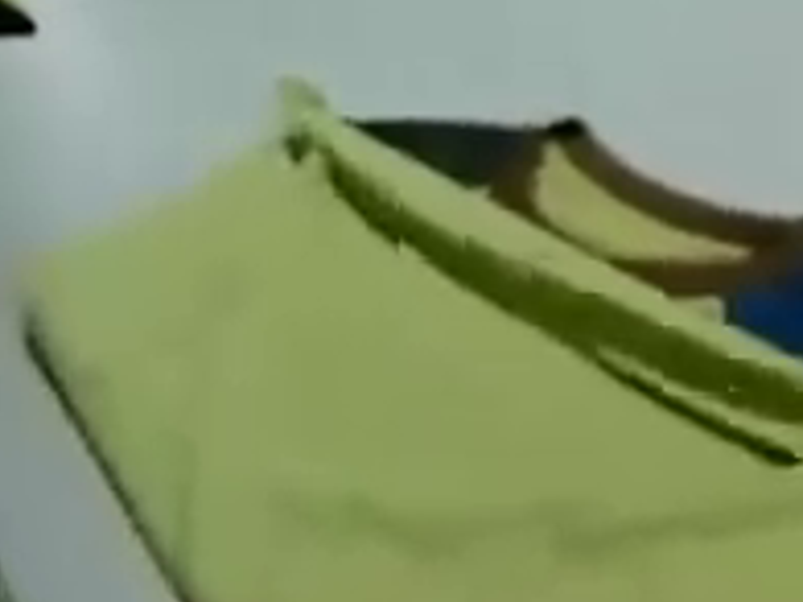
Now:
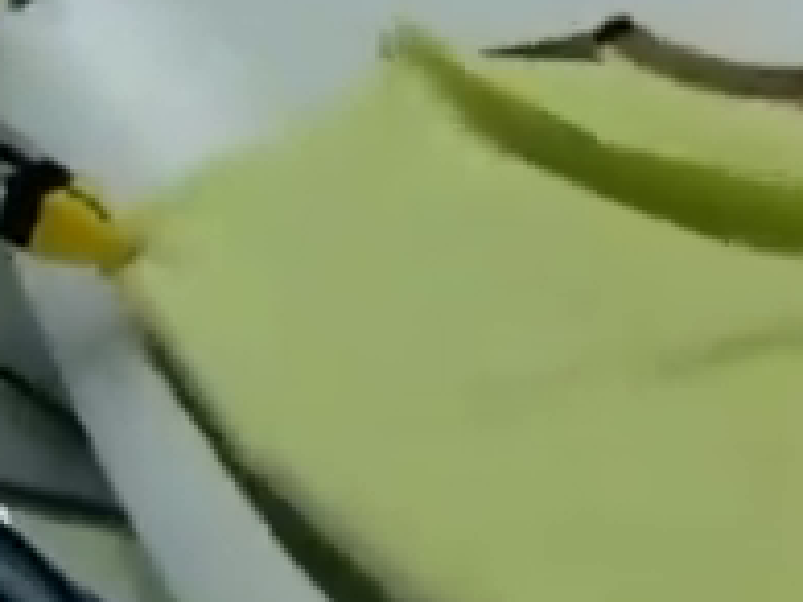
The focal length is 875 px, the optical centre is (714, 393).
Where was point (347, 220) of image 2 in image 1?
[258, 281]
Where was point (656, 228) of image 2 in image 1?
[582, 370]
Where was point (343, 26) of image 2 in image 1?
[279, 57]
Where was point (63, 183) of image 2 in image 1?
moved
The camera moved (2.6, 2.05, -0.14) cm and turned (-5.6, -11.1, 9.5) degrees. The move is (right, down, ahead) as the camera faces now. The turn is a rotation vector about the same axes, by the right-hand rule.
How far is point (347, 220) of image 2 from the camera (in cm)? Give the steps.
Same point in image 1: (258, 281)
Lens distortion: too large to triangulate
Depth ≈ 31.9 cm
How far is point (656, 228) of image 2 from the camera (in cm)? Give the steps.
Same point in image 1: (582, 370)
Lens distortion: small
Without the rotation = (582, 370) rotated by (5.6, 11.1, -9.5) degrees = (743, 293)
Shift in x = 743 - 656 = 87 px
Pixels from centre = 743 - 714 = 29 px
Depth = (focal length × move right - pixels from centre × move ahead) / shift = (875 × 2.6 - 29 × (-0.14)) / 87 = (2275 - (-4.06)) / 87 = 2279.06 / 87 = 26.2 cm
